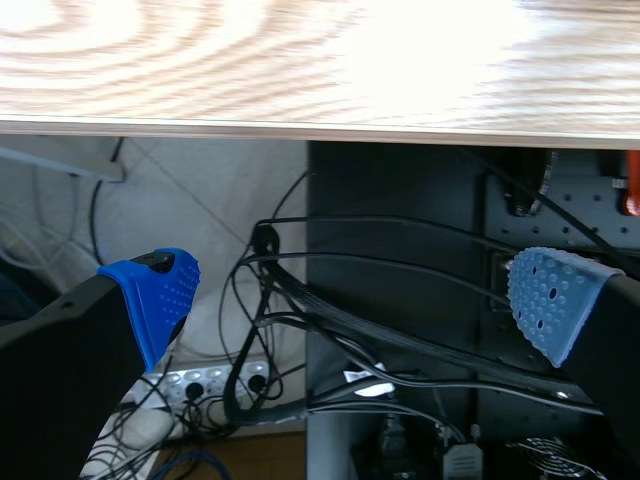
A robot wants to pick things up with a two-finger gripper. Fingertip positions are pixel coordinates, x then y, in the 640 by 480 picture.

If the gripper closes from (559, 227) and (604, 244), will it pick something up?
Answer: No

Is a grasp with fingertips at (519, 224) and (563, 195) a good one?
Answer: Yes

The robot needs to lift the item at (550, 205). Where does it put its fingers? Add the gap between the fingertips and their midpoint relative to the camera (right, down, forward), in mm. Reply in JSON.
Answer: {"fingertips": [[562, 266], [579, 162]], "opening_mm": 69, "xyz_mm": [163, -22, 257]}

